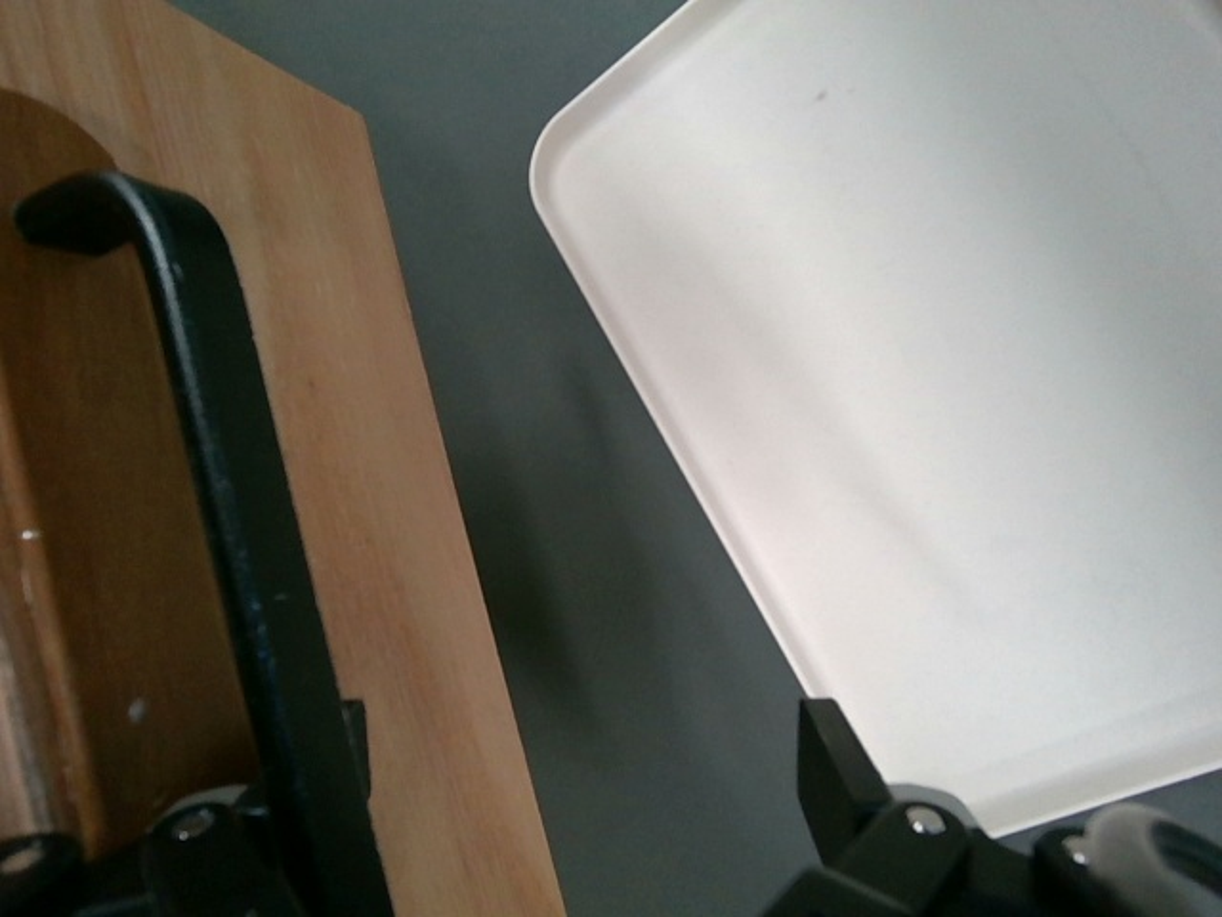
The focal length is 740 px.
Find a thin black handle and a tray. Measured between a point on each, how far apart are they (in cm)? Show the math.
Thin black handle: pixel (96, 211), depth ≈ 11.6 cm
Tray: pixel (892, 249), depth ≈ 32.5 cm
Offset in the image plane ≈ 21.2 cm
Depth offset = 32.5 - 11.6 = 20.9 cm
Distance = √(offset in the image plane² + depth offset²) = √(21.2² + 20.9²) = 29.8 cm
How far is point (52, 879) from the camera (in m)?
0.088
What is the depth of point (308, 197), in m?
0.188
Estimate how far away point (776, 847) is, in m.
0.360
